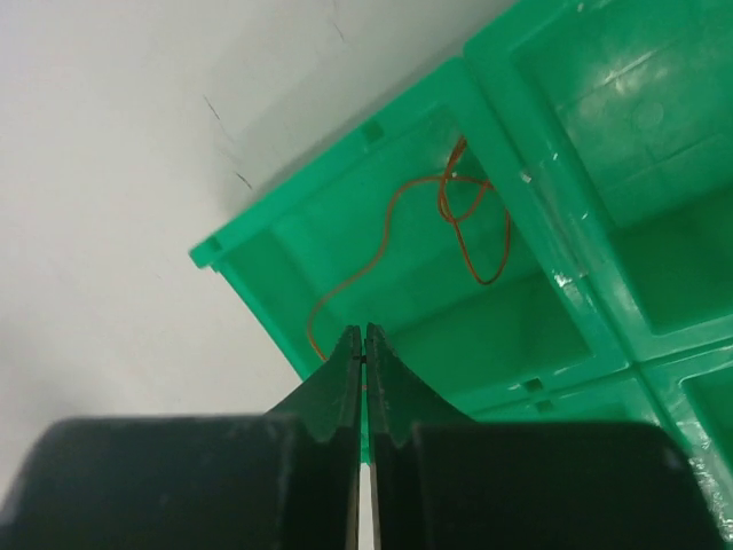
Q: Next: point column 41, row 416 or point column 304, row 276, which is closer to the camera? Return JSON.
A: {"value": "point column 304, row 276"}
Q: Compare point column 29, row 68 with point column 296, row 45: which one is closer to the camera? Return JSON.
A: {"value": "point column 296, row 45"}
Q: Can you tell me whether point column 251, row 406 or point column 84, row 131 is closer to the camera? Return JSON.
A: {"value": "point column 84, row 131"}
